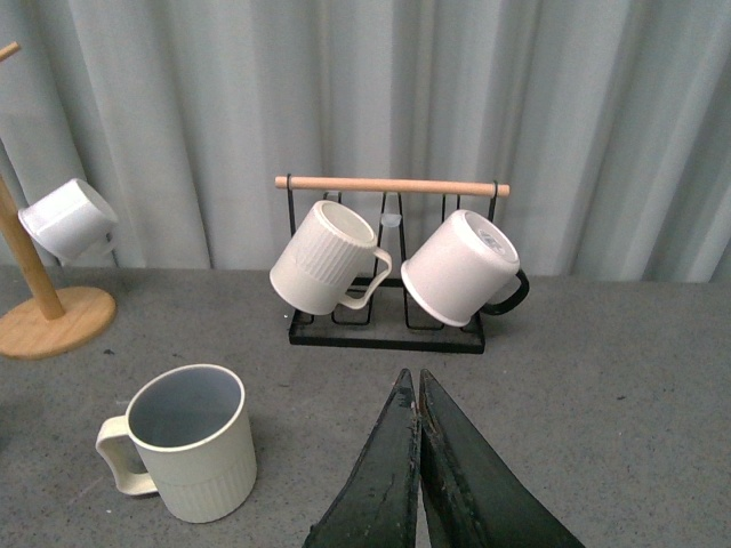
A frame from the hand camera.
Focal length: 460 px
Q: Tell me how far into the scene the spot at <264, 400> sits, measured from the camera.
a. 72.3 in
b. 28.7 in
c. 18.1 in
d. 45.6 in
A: c
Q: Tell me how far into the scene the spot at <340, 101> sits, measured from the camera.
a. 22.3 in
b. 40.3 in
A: a
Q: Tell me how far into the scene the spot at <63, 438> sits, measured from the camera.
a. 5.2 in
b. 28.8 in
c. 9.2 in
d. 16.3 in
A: d
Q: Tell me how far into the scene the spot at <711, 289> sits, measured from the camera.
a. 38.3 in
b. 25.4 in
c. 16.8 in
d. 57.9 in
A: b
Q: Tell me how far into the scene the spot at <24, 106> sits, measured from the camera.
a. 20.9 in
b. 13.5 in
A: a
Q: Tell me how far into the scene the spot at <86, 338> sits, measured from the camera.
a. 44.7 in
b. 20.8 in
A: b
